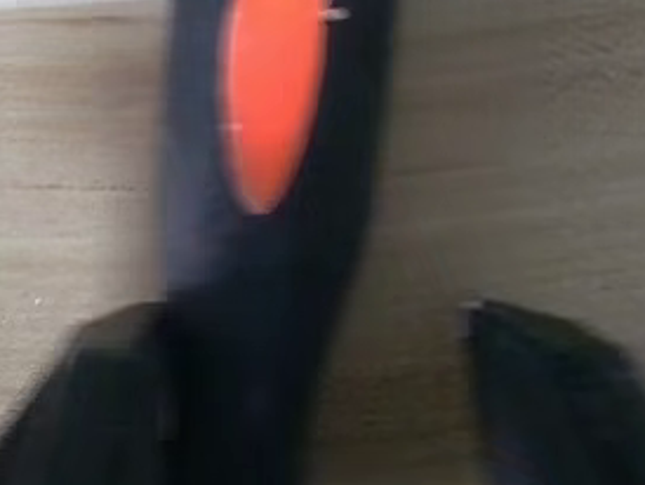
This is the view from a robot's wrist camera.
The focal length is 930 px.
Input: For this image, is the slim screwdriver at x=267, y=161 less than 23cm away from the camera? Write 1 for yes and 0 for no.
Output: 1
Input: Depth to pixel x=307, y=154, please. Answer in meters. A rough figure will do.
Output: 0.10
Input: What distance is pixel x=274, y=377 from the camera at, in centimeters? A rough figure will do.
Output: 10
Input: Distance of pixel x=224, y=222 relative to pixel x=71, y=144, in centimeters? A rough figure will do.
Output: 3
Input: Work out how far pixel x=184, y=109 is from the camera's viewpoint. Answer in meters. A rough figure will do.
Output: 0.11
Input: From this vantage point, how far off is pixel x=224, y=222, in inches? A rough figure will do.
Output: 4
